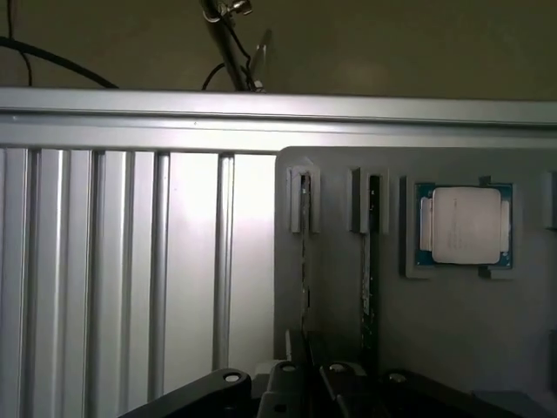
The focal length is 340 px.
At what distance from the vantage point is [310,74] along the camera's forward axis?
1.062 meters

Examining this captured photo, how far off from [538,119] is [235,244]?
20.0 centimetres

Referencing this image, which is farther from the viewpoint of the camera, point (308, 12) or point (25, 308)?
point (308, 12)

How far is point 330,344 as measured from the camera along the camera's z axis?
0.199 m

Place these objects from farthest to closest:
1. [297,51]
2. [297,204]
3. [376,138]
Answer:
[297,51], [376,138], [297,204]

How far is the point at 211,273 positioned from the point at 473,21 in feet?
4.120

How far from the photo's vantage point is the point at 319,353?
0.408ft

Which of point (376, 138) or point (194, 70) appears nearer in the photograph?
point (376, 138)

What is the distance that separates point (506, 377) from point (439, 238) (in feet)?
0.315

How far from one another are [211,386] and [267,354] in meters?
0.120

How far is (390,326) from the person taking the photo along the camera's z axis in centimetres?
20.0

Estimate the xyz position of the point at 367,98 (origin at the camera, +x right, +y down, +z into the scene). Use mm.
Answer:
(55, -70, 209)

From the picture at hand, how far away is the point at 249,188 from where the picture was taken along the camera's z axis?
8.28 inches

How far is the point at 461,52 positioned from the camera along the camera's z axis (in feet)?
3.491

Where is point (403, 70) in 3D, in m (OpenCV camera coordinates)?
(0.393, -0.447, 1.064)

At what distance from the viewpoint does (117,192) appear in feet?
0.695

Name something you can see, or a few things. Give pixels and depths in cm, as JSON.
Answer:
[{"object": "ram", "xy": [305, 252], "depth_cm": 19.7}, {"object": "grey holder", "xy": [487, 330], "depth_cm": 19.9}, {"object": "processor chip", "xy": [460, 225], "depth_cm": 18.7}]

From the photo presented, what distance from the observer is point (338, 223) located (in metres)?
0.201
